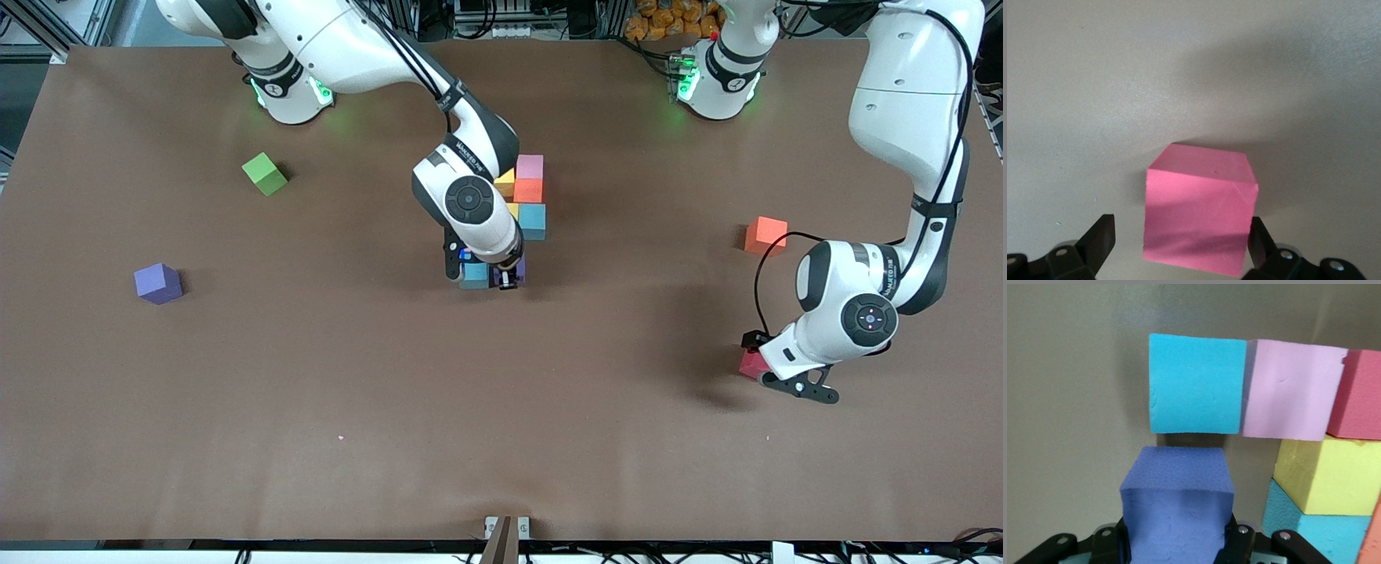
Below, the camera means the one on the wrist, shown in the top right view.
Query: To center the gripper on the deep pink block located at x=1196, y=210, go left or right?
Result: right
